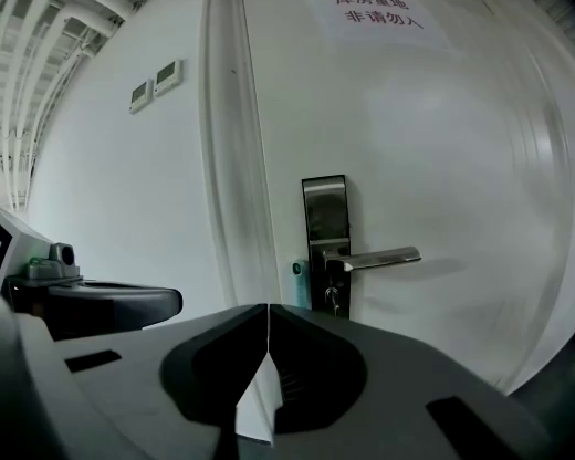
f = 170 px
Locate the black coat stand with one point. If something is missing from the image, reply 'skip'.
skip
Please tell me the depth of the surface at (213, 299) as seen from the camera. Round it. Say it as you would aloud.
thirty-four centimetres
